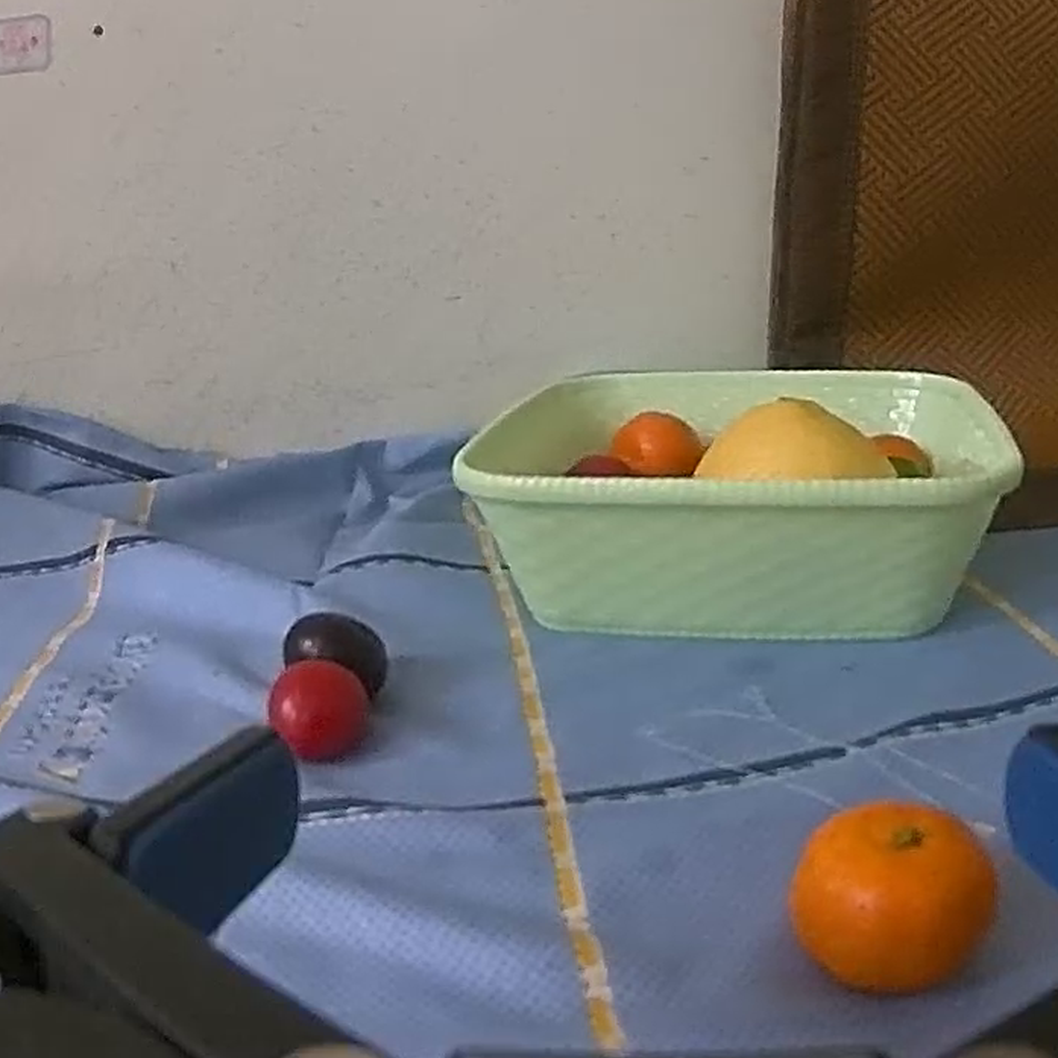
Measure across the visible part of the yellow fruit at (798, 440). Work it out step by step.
True size ≈ 4.8 cm
Opposite edges: (712, 440), (872, 440)
Apparent size = 872 − 712 = 160 px
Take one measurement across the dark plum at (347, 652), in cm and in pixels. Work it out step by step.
True size ≈ 2.9 cm
Opposite edges: (289, 628), (389, 669)
Apparent size = √((389 − 289)² + (669 − 628)²) = 108 px
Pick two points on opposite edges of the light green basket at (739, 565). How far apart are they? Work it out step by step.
True size ≈ 15.5 cm
Opposite edges: (466, 504), (999, 504)
Apparent size = 999 − 466 = 533 px
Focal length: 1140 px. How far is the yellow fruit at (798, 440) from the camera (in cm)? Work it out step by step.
Depth = focal length × true size ÷ apparent size = 1140 × 4.8 ÷ 160 = 34.2 cm
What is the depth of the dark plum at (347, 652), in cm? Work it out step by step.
Depth = focal length × true size ÷ apparent size = 1140 × 2.9 ÷ 108 = 30.6 cm
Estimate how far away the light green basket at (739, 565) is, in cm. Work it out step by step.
Depth = focal length × true size ÷ apparent size = 1140 × 15.5 ÷ 533 = 33.2 cm
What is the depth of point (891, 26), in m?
0.485
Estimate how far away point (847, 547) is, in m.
0.315
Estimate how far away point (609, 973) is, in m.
0.194
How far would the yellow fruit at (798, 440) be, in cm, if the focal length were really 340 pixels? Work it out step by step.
Depth = focal length × true size ÷ apparent size = 340 × 4.8 ÷ 160 = 10.2 cm
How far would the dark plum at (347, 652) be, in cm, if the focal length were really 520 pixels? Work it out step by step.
Depth = focal length × true size ÷ apparent size = 520 × 2.9 ÷ 108 = 14.0 cm
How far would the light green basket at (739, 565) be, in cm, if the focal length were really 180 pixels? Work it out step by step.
Depth = focal length × true size ÷ apparent size = 180 × 15.5 ÷ 533 = 5.2 cm
